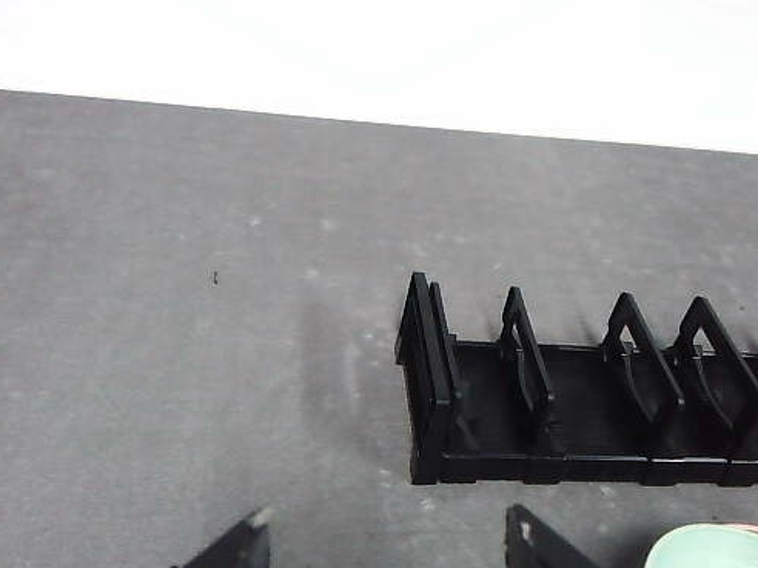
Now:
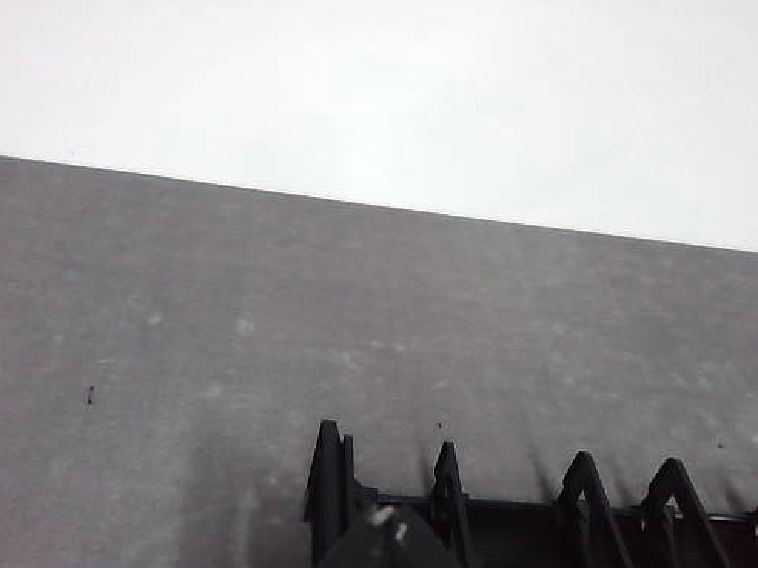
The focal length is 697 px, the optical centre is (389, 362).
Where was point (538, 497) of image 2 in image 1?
[586, 343]
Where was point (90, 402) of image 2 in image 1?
[216, 282]
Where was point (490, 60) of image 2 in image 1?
out of view
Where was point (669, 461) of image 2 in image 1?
[697, 299]
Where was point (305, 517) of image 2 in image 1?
[398, 361]
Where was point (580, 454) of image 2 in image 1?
[622, 295]
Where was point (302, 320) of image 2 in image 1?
[375, 220]
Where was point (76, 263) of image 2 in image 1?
[183, 180]
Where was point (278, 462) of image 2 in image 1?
[371, 323]
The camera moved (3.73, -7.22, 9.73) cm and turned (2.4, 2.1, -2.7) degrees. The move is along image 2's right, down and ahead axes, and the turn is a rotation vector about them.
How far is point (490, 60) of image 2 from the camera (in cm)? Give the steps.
In image 1: out of view, so can't triangulate
Estimated depth ≈ 60.5 cm
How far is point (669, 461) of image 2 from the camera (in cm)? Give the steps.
In image 1: (697, 299)
Lens distortion: small
Without the rotation = (697, 299) rotated by (-2.4, -2.1, 2.7) degrees = (668, 343)
Parallax in y = 343 − 461 = -118 px
Pixels from centre = 343 − 362 = -19 px
Depth = (focal length × move down − pixels from centre × move ahead) / parallax = (697 × (-7.22) − (-19) × 9.73) / (-118) = (-5032.34 − (-184.87)) / (-118) = -4847.47 / (-118) = 41.1 cm
